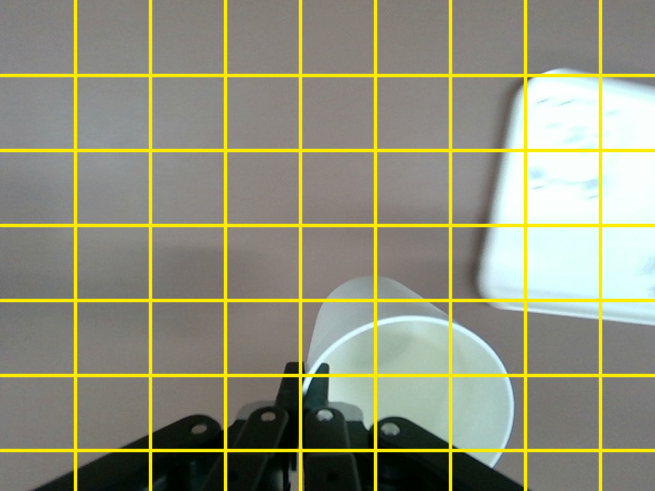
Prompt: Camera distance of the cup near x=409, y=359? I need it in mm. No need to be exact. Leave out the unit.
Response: 215

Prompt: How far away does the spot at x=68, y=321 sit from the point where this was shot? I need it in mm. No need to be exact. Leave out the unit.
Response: 343

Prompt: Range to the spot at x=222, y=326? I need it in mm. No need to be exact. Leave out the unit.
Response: 362

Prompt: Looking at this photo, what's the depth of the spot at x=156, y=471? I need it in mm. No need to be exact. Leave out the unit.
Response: 97

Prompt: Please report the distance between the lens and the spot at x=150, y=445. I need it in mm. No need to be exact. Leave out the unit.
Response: 105

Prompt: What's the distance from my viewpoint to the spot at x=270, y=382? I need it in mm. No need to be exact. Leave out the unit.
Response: 376

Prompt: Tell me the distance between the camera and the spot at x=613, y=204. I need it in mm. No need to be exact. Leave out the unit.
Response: 390

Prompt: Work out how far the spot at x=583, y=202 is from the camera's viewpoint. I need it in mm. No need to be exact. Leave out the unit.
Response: 385

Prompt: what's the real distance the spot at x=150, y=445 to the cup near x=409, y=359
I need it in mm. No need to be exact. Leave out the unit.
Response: 142

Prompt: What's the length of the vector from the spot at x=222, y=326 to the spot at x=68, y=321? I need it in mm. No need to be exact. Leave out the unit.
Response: 132

